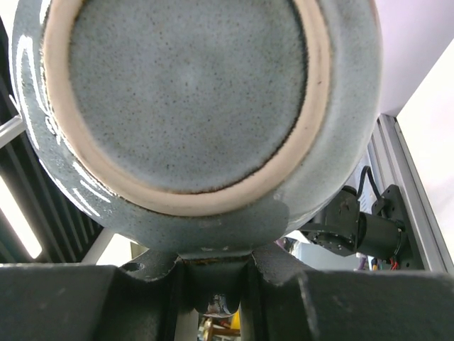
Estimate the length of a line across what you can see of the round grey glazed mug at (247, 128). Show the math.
Actual size ≈ 8.8 cm
Endpoints: (27, 128), (372, 128)
Size in the image = 372 - 27 = 345 px
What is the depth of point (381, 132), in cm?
58.1
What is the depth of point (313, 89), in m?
0.063
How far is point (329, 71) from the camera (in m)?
0.063
